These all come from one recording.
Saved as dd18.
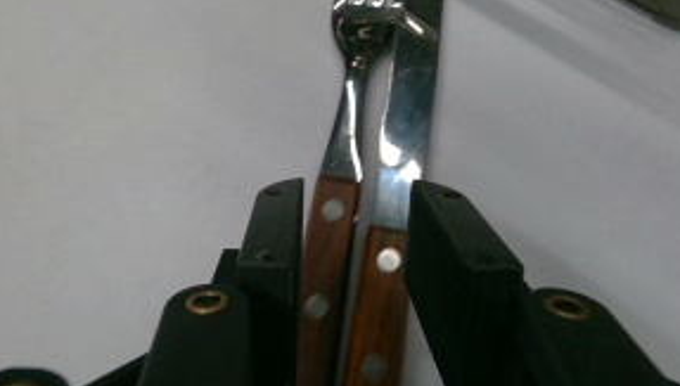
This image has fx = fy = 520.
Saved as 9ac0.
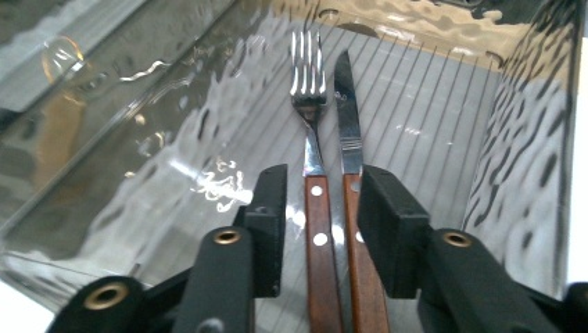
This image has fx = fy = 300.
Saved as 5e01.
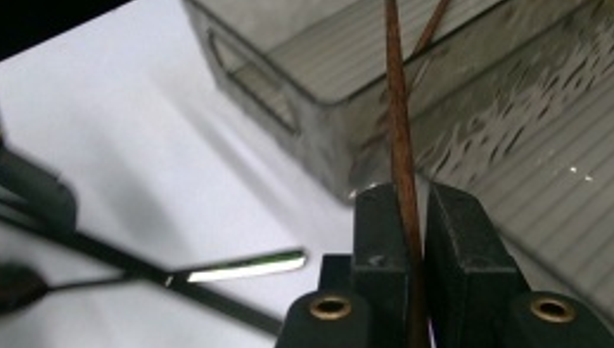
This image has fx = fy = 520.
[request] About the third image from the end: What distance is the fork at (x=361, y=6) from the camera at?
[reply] 17.5 centimeters
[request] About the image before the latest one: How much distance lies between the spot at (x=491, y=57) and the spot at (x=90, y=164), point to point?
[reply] 25.9 centimeters
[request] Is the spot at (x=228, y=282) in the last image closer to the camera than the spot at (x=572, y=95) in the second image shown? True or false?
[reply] false
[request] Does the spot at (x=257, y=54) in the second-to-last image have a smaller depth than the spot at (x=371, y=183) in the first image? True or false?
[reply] false
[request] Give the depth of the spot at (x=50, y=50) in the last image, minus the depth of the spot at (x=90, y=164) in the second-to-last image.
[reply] 31.7 centimeters
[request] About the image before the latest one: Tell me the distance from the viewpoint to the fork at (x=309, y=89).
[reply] 21.3 centimeters
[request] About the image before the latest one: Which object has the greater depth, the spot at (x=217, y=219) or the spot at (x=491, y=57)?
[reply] the spot at (x=491, y=57)
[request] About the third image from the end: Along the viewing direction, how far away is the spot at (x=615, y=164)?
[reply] 15.3 centimeters
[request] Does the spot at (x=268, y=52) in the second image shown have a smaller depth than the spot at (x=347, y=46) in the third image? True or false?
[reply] true
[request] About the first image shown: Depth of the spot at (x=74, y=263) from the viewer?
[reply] 15.3 centimeters
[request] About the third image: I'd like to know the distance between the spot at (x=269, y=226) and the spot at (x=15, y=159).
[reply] 11.9 centimeters
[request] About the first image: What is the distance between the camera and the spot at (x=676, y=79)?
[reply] 16.1 centimeters
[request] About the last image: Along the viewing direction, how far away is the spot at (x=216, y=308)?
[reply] 25.2 centimeters
